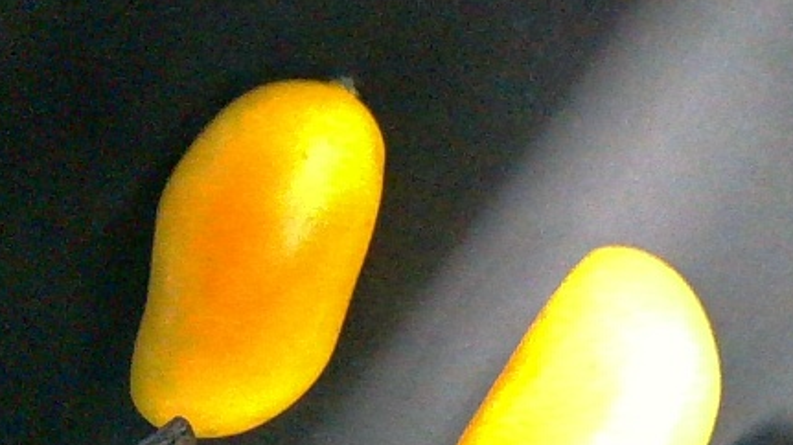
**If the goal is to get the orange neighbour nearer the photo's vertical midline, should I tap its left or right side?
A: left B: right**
A

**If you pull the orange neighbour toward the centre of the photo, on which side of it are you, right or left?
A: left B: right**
B

